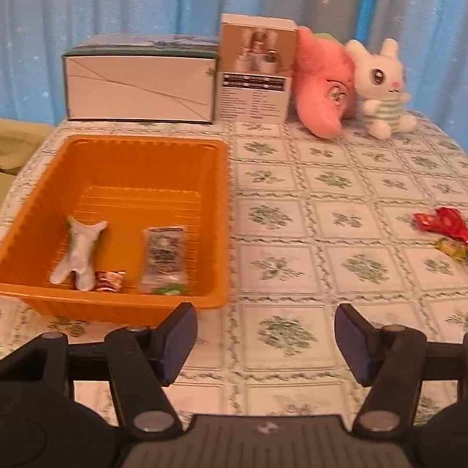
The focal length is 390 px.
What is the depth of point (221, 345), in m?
0.325
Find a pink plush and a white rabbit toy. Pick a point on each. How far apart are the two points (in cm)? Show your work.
Pink plush: pixel (324, 69), depth ≈ 67.0 cm
White rabbit toy: pixel (378, 74), depth ≈ 64.6 cm
Difference in the image plane ≈ 9.8 cm
Depth difference = 67.0 − 64.6 = 2.4 cm
Distance = √(difference in the image plane² + depth difference²) = √(9.8² + 2.4²) = 10.1 cm
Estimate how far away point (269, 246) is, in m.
0.438
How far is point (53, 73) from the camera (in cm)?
100.9
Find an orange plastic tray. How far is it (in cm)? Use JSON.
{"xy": [135, 183], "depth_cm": 48.6}
